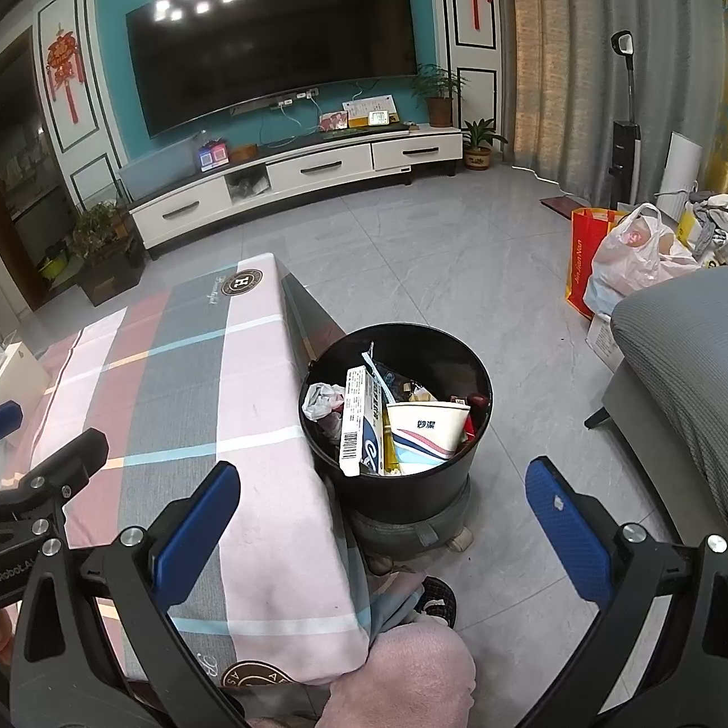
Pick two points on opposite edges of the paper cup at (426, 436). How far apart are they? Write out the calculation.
True span ≈ 7.4 cm
Opposite edges: (393, 440), (461, 432)
Span in pixels = √((461 - 393)² + (440 - 432)²) = 68 px
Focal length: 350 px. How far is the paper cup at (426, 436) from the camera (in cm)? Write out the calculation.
Depth = focal length × true span / span in pixels = 350 × 7.4 / 68 = 38.1 cm
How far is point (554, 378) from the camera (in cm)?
89.7
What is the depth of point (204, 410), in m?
0.40
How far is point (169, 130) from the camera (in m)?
1.39
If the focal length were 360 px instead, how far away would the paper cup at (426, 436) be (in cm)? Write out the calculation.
Depth = focal length × true span / span in pixels = 360 × 7.4 / 68 = 39.2 cm
